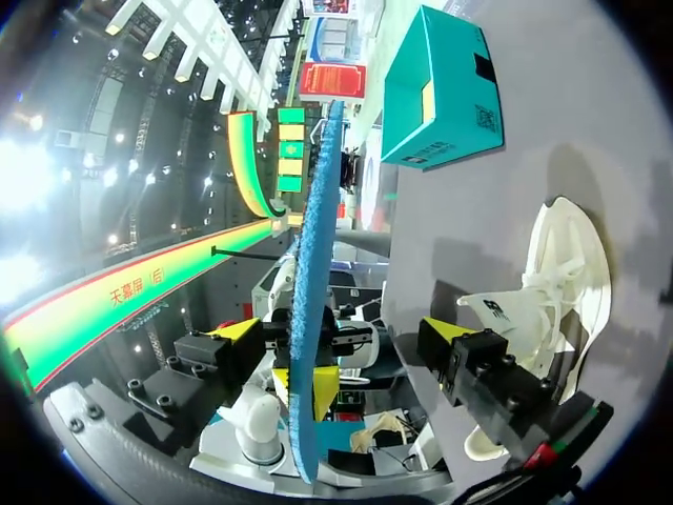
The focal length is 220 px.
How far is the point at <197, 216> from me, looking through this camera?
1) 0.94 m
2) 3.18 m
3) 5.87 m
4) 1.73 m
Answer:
3
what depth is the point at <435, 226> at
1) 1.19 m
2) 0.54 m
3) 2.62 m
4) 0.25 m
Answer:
2
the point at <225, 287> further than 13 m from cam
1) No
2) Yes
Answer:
1
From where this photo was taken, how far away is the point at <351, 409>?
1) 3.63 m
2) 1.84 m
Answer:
1
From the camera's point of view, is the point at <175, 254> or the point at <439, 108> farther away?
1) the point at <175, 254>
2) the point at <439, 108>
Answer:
1
